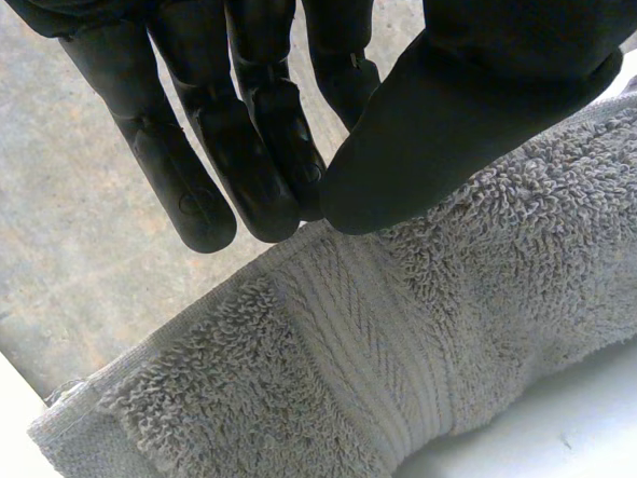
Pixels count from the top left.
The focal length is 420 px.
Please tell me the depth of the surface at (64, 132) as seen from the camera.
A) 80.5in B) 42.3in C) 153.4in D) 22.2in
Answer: D
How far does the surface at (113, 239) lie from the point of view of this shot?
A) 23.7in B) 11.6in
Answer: A
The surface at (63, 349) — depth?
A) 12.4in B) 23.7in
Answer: B
